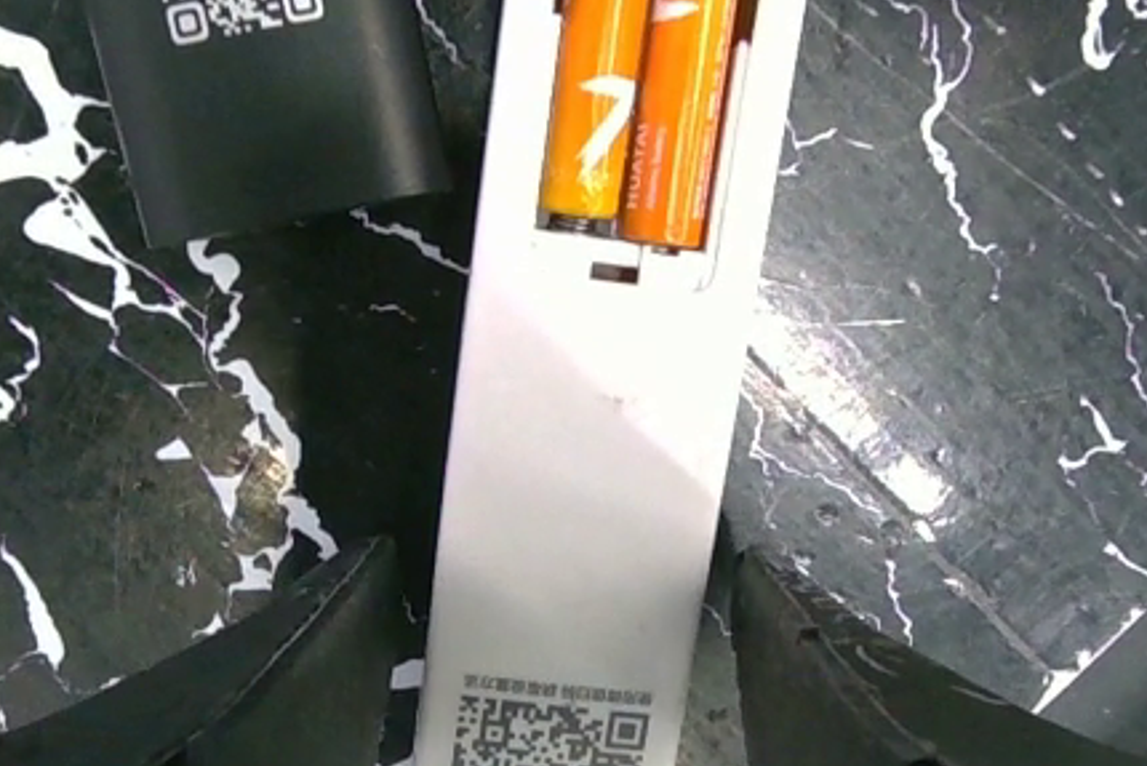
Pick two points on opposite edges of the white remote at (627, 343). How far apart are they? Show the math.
Real span ≈ 3.5 cm
Endpoints: (462, 323), (745, 358)
Span in pixels = √((745 - 462)² + (358 - 323)²) = 285 px
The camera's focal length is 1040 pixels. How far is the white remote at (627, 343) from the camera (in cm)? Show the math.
Distance from the camera = focal length · real span / span in pixels = 1040 · 3.5 / 285 = 12.8 cm
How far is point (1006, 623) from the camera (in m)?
0.162
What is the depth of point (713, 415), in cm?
13.1
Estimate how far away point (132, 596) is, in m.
0.151
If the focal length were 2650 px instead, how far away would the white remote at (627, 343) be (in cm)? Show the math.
Distance from the camera = focal length · real span / span in pixels = 2650 · 3.5 / 285 = 32.5 cm
